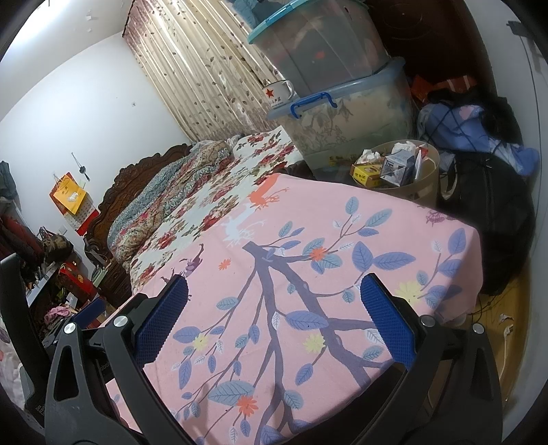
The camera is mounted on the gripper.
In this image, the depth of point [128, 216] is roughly 69.7in.
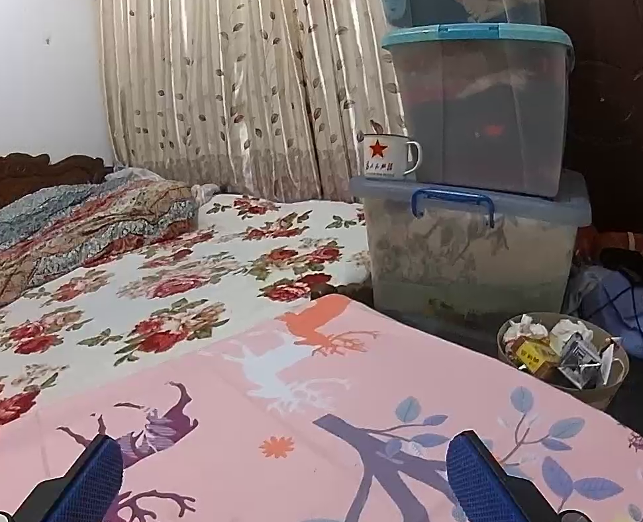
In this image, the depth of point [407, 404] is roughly 16.5in.
